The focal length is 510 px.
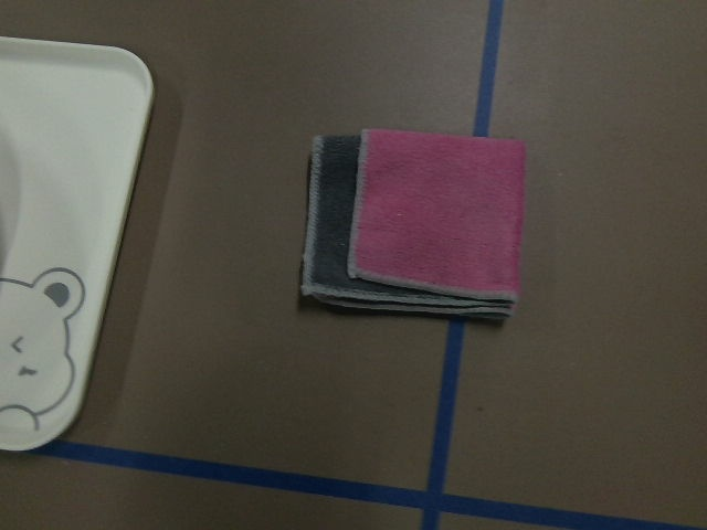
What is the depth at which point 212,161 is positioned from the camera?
345 millimetres

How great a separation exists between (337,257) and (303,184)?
5.9 centimetres

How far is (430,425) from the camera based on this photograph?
311 millimetres

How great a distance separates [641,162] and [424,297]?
17.6 centimetres

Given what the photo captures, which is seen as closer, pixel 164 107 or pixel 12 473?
pixel 12 473

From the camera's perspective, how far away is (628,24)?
1.193ft

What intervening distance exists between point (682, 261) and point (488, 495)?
19.4 cm

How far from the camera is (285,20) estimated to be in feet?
1.20

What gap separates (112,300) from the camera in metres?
0.33

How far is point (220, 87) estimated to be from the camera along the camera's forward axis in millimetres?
356

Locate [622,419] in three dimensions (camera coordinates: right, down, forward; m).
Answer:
(0.164, 0.095, 0.311)

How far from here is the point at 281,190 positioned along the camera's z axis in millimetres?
341

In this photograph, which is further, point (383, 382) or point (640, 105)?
point (640, 105)

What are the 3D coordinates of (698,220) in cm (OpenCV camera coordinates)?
(22.8, -2.8, 33.5)

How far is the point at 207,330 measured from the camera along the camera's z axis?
323 mm

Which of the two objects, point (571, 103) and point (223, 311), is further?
point (571, 103)

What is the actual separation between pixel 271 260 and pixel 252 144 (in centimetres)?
8.2

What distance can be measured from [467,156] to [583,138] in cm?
8.7

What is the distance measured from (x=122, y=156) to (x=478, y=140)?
0.24m

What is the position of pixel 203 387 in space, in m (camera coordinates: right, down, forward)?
(-0.093, 0.077, 0.316)

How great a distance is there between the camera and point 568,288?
327 mm
